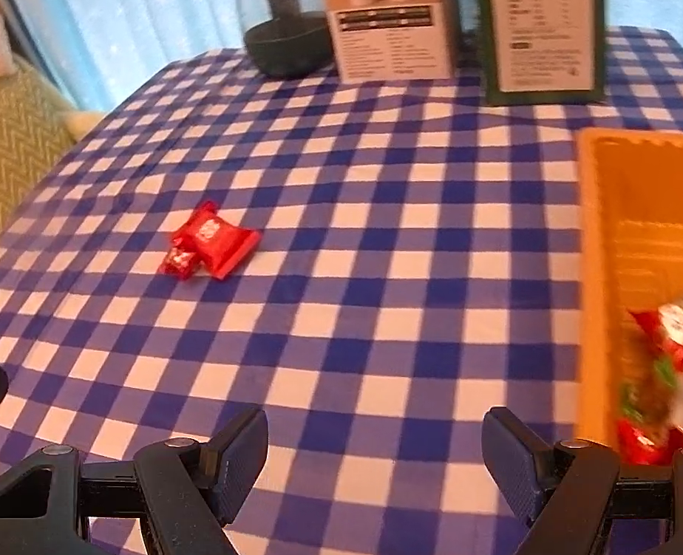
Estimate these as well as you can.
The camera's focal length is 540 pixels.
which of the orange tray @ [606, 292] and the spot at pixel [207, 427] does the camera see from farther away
spot at pixel [207, 427]

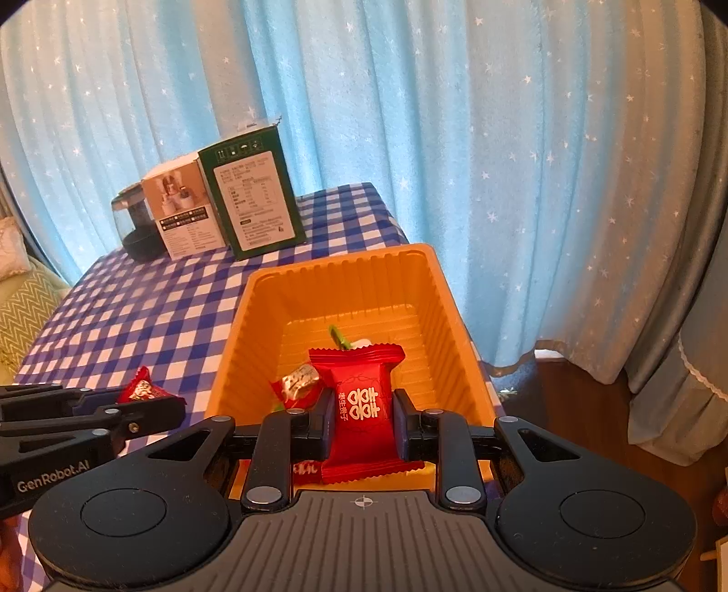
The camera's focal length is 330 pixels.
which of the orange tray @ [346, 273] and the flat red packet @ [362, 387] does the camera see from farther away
orange tray

